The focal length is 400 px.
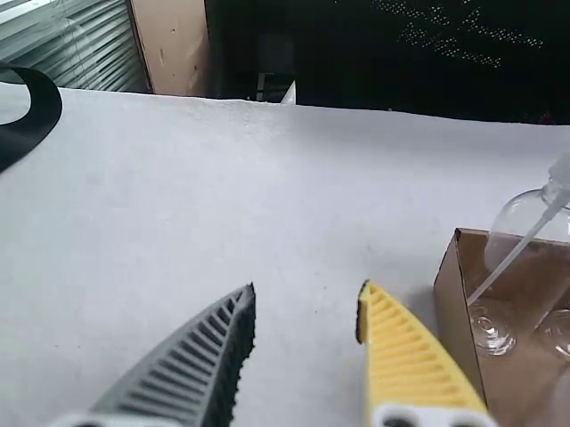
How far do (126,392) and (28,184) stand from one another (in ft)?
1.09

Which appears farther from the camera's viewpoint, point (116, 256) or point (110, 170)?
point (110, 170)

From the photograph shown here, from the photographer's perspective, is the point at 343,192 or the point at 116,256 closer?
the point at 116,256

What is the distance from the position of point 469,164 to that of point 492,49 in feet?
0.58

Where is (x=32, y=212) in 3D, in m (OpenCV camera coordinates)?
(-0.201, -0.002, 0.320)

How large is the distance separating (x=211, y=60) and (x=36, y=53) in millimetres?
730

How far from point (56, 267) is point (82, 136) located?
0.18m

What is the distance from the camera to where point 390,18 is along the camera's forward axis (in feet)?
1.52

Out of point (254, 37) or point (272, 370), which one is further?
point (254, 37)

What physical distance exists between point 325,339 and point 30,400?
0.530ft

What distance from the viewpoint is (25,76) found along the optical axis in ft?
1.45

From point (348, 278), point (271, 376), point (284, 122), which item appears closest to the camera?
point (271, 376)

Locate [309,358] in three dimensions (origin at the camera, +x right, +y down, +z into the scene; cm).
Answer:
(1.4, 8.3, 23.1)

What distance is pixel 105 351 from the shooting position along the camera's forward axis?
232mm

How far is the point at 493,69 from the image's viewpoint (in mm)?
483

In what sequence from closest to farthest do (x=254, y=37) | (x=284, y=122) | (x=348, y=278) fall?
(x=348, y=278) → (x=284, y=122) → (x=254, y=37)

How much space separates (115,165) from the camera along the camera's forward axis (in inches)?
14.62

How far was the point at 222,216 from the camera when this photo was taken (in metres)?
0.32

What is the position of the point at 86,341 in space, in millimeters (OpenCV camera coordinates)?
(-117, 75, 237)

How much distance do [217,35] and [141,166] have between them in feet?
4.07

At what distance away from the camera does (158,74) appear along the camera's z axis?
1063mm

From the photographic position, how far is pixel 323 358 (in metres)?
0.23

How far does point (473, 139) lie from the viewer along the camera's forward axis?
41.5 centimetres
